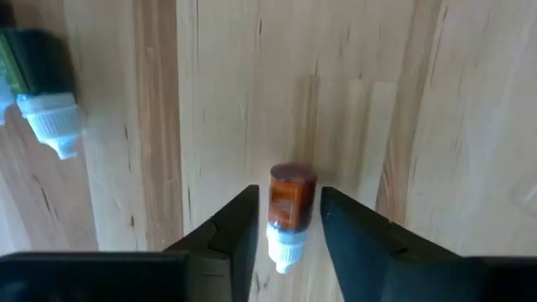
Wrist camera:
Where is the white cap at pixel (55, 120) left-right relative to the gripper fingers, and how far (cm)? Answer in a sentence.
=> To be in line with the white cap at pixel (55, 120), the fingertips should slide 9.1 cm to the left.
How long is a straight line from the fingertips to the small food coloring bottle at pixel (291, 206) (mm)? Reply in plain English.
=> Straight-line range from the fingertips to the small food coloring bottle at pixel (291, 206): 6 mm.
